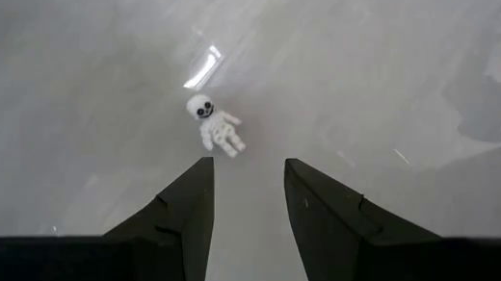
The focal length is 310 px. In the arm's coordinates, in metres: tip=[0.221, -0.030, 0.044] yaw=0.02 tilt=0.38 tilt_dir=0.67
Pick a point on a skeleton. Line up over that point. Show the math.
Skeleton: pixel (215, 122)
Going straight down, the gripper lands at: (213, 145)
Error right in the image ~ 0.000 m
Error up in the image ~ 0.012 m
Image right, in the arm's axes = (cos(yaw), sin(yaw)) = (cos(0.02), sin(0.02)) = (1.000, 0.020)
Image up, in the arm's axes = (-sin(yaw), cos(yaw)) = (-0.020, 1.000)
Move = error right * image right + error up * image up = 0.000 * (1.000, 0.020) + 0.012 * (-0.020, 1.000) = (0.000, 0.012) m
Target = tip + move = (0.221, -0.030) + (0.000, 0.012) = (0.221, -0.018) m
Length of the move = sqrt(0.000**2 + 0.012**2) = 0.012 m
Already lined up (within 0.02 m)? 0.012 < 0.02, so yes
